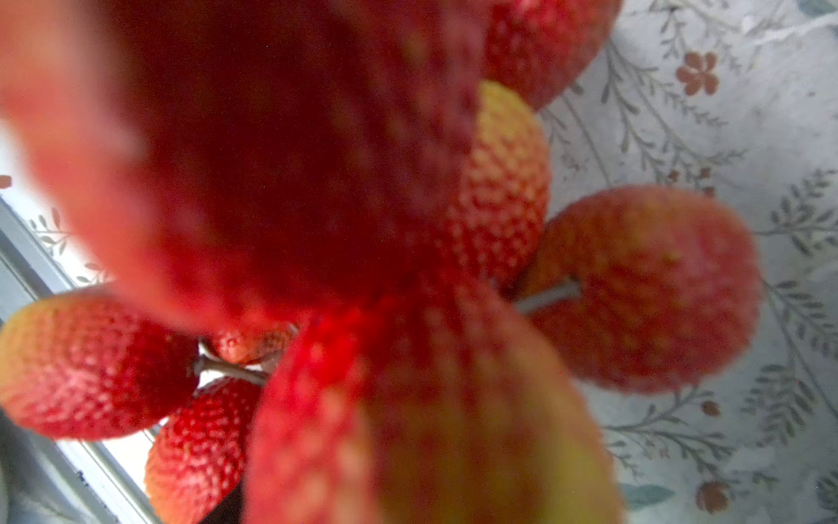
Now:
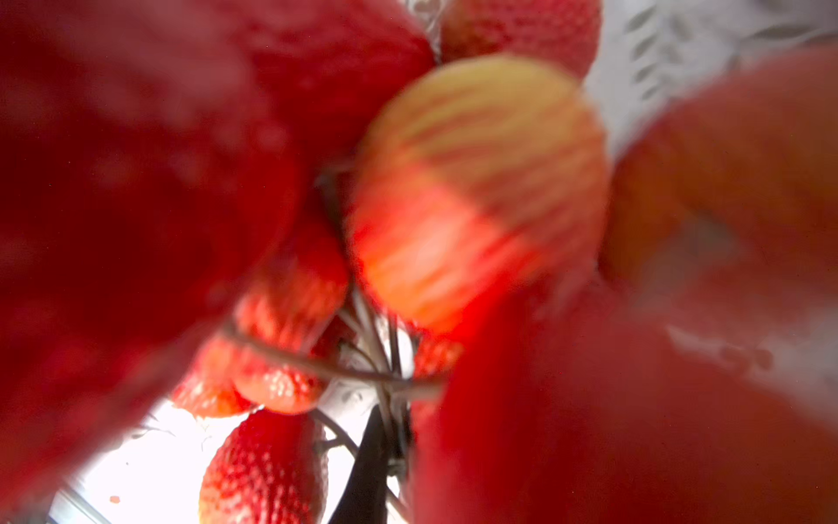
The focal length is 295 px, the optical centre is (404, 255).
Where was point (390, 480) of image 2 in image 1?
moved
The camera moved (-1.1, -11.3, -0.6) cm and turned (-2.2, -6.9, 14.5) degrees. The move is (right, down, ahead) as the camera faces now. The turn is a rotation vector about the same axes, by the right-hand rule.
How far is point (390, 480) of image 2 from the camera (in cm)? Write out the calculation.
Same point in image 1: it moved, so can't triangulate
Depth: about 6.7 cm
